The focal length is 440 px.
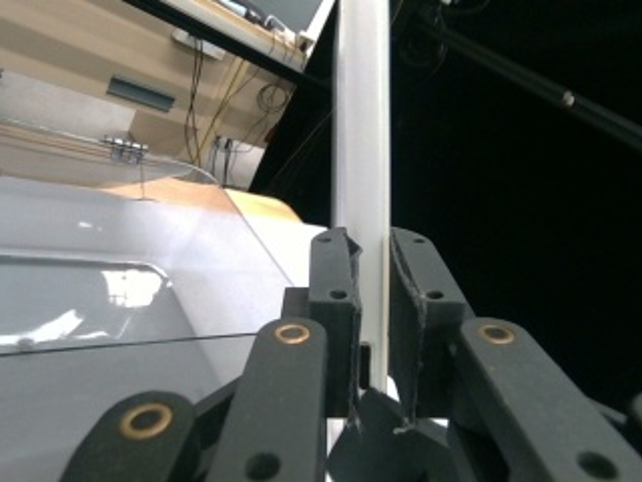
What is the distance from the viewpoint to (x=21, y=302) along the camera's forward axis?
273 mm

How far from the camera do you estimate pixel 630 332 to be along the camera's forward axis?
3.127 feet

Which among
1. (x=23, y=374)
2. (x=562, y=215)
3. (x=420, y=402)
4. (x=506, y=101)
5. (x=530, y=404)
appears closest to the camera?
(x=530, y=404)

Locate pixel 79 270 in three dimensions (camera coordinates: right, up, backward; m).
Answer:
(-0.178, -0.021, -0.320)

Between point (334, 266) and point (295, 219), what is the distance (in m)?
0.577

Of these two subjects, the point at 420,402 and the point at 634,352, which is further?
the point at 634,352

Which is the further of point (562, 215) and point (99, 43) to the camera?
point (99, 43)

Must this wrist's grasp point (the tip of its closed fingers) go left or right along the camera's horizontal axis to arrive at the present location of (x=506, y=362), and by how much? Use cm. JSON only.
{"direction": "right", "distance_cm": 1.7}

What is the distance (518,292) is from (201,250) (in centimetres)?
101.3

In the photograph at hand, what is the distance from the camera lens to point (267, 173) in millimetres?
1572

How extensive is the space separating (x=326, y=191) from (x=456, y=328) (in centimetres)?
154.5

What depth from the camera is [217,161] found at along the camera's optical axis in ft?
5.770

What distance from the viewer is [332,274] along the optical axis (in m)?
0.086

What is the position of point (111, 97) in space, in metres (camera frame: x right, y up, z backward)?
(-0.667, 0.457, -1.382)

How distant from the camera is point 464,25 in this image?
120.0 centimetres

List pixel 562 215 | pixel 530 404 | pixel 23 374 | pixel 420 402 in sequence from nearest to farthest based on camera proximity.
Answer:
pixel 530 404
pixel 420 402
pixel 23 374
pixel 562 215

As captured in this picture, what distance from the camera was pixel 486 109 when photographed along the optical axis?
4.035 ft

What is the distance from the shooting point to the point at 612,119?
0.919m

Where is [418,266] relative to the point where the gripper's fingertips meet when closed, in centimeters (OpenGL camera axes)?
(0.9, 0.2, 2.6)

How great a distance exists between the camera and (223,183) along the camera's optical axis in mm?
1834

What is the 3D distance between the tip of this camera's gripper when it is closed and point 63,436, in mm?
161

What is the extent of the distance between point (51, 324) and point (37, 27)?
1.239 m

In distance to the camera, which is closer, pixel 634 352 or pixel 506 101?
pixel 634 352

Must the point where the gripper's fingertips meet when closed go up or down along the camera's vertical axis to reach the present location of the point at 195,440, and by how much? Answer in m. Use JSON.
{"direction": "down", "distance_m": 0.019}

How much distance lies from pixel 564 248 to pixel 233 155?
48.76 inches

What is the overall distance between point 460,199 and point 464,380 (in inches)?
50.51

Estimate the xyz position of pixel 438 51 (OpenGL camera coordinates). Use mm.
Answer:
(361, 584, -1333)
